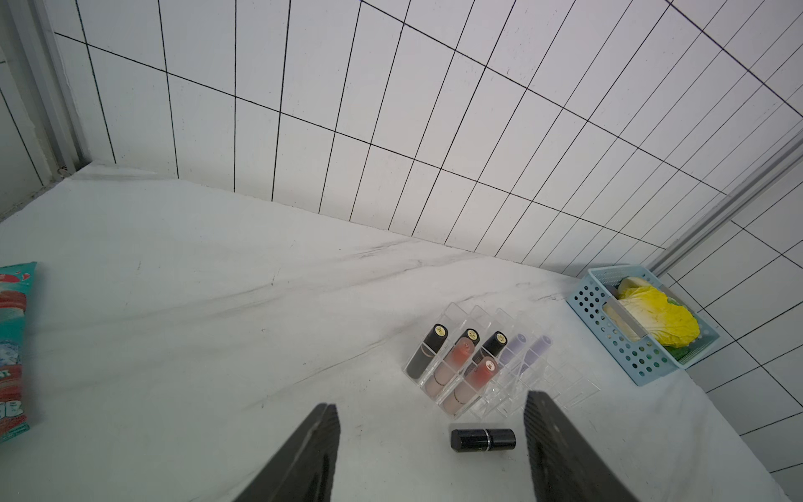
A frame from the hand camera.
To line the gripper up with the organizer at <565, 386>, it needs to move 23.1 centimeters to the right.
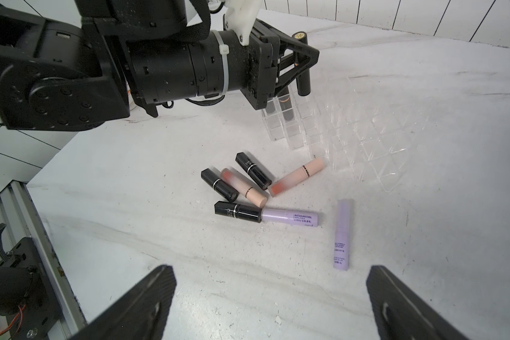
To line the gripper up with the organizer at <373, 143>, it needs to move 16.0 centimeters to the right.
